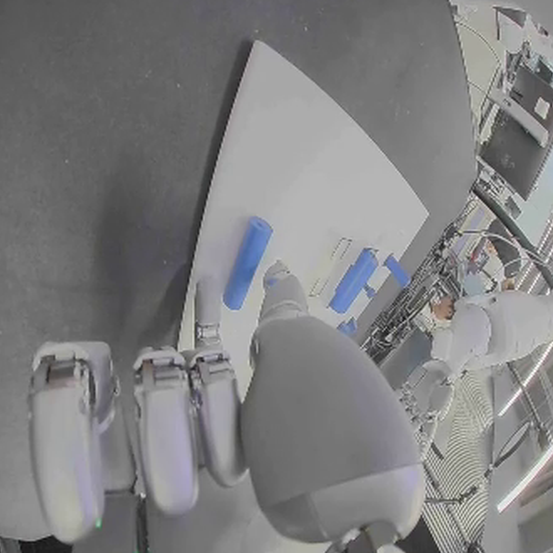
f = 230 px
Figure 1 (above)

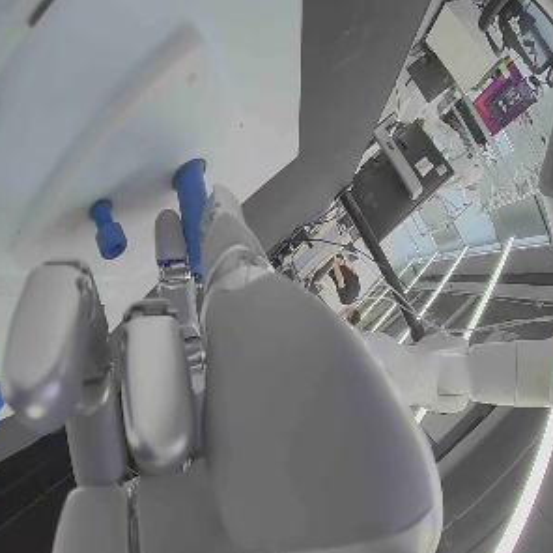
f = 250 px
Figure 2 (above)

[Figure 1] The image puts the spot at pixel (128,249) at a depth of 3.8 inches.
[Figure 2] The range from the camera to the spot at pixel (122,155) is 3.4 inches.
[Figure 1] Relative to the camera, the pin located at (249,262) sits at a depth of 5.0 inches.
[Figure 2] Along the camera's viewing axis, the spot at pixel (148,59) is 2.6 inches out.
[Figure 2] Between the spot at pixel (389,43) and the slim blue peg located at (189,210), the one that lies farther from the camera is the spot at pixel (389,43).
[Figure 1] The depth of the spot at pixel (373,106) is 5.4 inches.
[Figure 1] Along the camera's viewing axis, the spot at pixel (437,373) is 13.4 inches out.
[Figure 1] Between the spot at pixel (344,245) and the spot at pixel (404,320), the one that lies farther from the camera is the spot at pixel (404,320).
